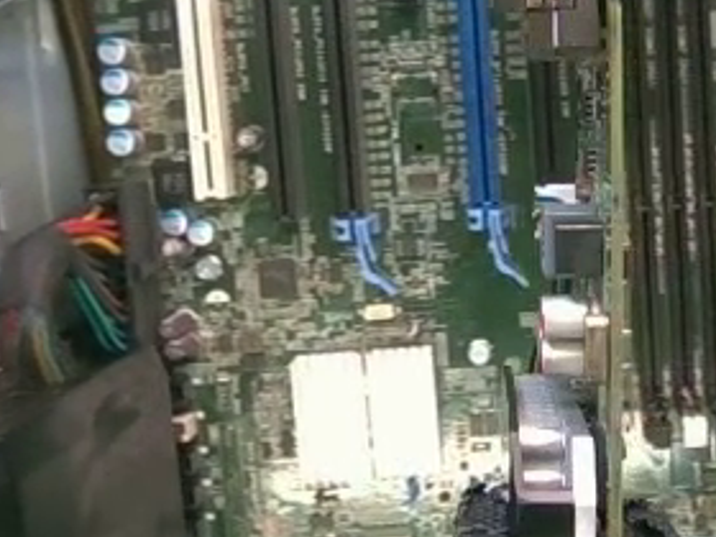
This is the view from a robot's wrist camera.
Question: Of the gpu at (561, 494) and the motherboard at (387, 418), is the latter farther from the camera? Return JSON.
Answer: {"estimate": true}

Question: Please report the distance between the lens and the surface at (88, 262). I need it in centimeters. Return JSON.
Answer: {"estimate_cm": 29.1}

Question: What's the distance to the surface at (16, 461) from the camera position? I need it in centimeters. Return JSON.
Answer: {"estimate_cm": 22.0}

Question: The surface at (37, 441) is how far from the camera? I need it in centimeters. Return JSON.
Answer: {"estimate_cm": 22.9}

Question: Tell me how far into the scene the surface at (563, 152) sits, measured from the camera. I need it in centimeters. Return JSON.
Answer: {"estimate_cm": 30.4}

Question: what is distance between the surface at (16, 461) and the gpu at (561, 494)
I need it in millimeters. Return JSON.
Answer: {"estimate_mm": 130}

